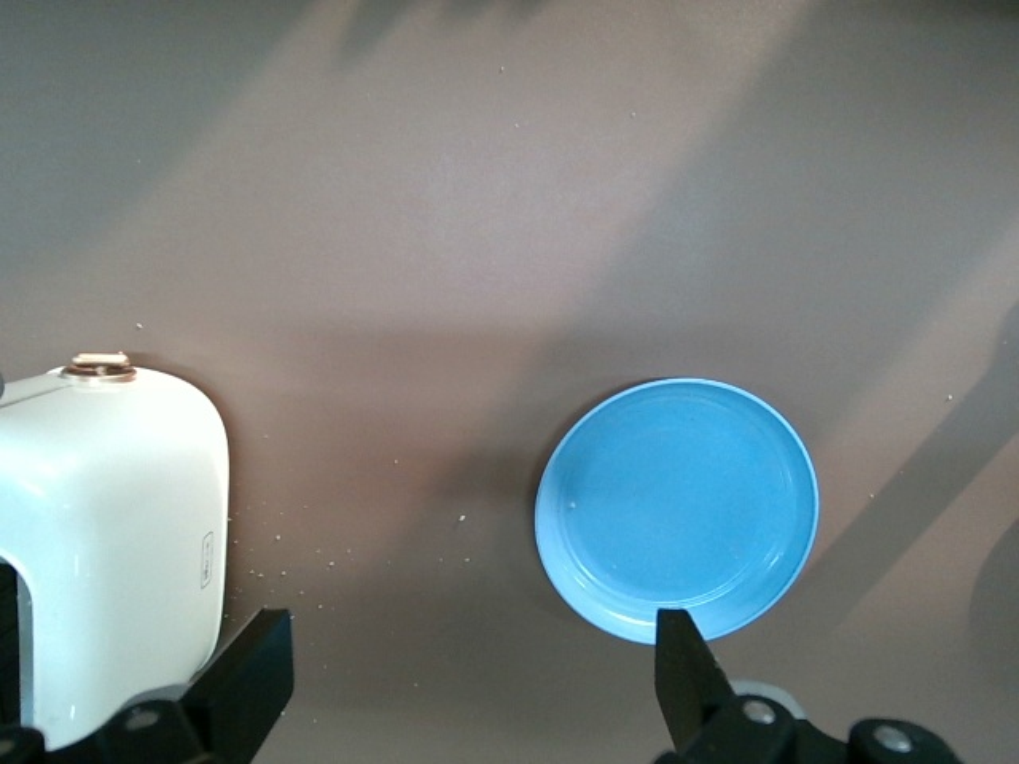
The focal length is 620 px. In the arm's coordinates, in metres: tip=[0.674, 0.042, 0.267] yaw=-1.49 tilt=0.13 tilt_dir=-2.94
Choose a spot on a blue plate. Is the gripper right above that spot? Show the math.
Blue plate: at (677, 494)
Going straight down, the gripper lands at: (493, 392)
Gap right in the image ≈ 0.132 m
Gap up in the image ≈ -0.079 m
Image right, in the arm's axes = (cos(yaw), sin(yaw)) = (cos(-1.49), sin(-1.49)) = (0.081, -0.997)
Image up, in the arm's axes = (-sin(yaw), cos(yaw)) = (0.997, 0.081)
Move = gap right × image right + gap up × image up = 0.132 × (0.081, -0.997) + (-0.079) × (0.997, 0.081) = (-0.068, -0.138) m
Goal = tip + move = (0.674, 0.042) + (-0.068, -0.138) = (0.606, -0.096) m
Length of the move = √((-0.068)² + (-0.138)²) = 0.154 m
Lined up (within 0.02 m)? 0.154 ≥ 0.02, so no
